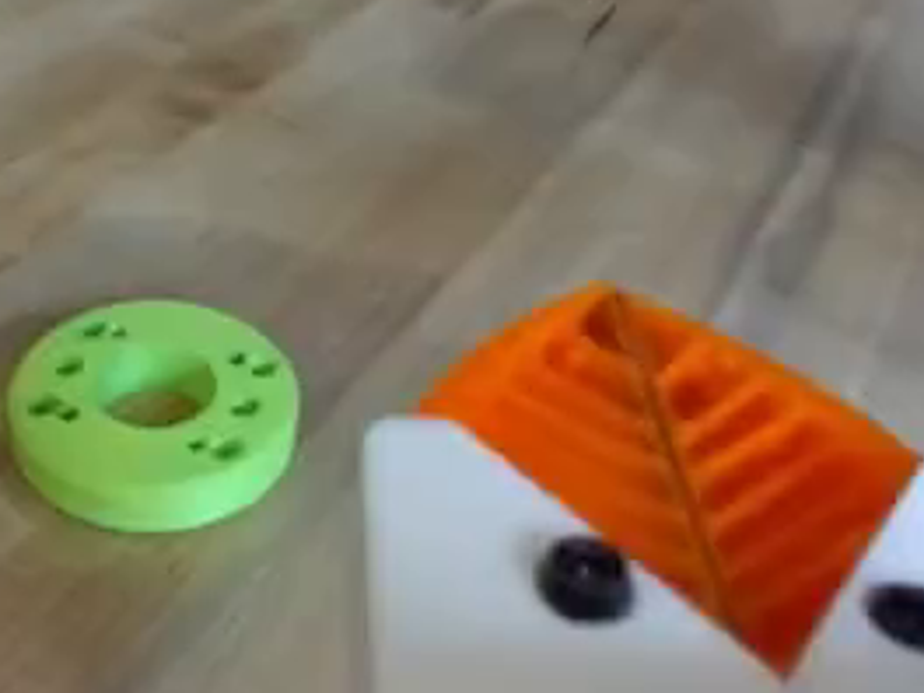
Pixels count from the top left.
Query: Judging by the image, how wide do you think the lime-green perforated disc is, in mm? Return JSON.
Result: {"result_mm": 87}
